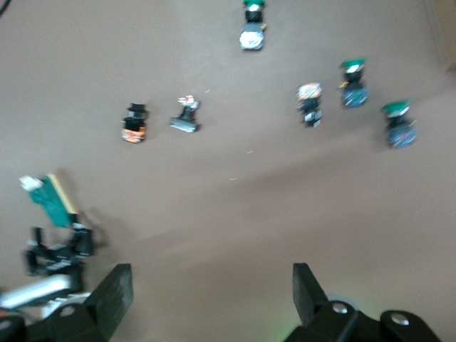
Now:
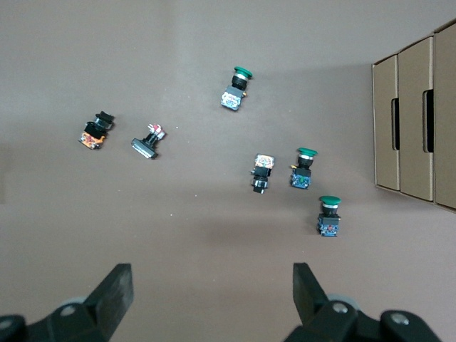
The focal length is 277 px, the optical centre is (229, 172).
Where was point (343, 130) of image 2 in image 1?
[389, 21]
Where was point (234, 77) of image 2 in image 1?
[246, 12]
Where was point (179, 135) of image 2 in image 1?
[212, 98]
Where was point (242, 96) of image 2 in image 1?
[262, 30]
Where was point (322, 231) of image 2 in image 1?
[395, 144]
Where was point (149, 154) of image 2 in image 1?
[191, 128]
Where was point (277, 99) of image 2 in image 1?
[301, 17]
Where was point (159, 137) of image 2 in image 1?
[194, 108]
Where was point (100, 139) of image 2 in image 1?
[140, 131]
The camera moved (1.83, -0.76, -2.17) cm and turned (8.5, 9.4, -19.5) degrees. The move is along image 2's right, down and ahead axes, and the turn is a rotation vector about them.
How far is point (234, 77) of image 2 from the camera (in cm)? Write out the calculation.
In image 1: (246, 12)
Lens distortion: small
With the camera's turn undone = (246, 12) rotated by (-8.5, -9.4, 19.5) degrees = (244, 70)
Parallax in x = 244 - 234 = 10 px
Pixels from centre = 244 - 229 = 15 px
Depth = (focal length * move right - pixels from centre * move ahead) / parallax = (277 * 1.83 - 15 * (-2.17)) / 10 = (506.91 - (-32.55)) / 10 = 539.46 / 10 = 53.9 cm
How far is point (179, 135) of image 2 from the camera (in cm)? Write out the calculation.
In image 1: (212, 98)
Lens distortion: small
With the camera's turn undone = (212, 98) rotated by (-8.5, -9.4, 19.5) degrees = (186, 130)
Parallax in x = 186 - 179 = 7 px, too small to triangulate
Estimated depth: about 56.7 cm
